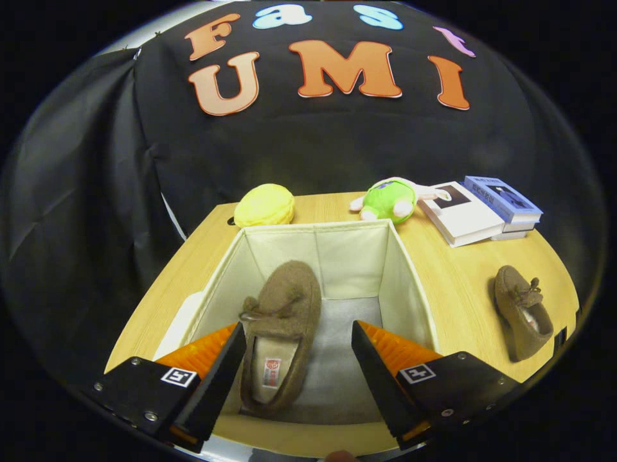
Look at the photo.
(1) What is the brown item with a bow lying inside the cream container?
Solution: It is a brown moccasin-style shoe.
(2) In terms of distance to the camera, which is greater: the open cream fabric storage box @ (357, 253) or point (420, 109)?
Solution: point (420, 109)
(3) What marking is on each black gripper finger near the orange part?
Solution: A black-and-white square marker
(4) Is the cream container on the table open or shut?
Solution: Open
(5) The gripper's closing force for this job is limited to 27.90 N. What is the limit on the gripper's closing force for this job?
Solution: The gripper's closing force is limited to 27.90 N.
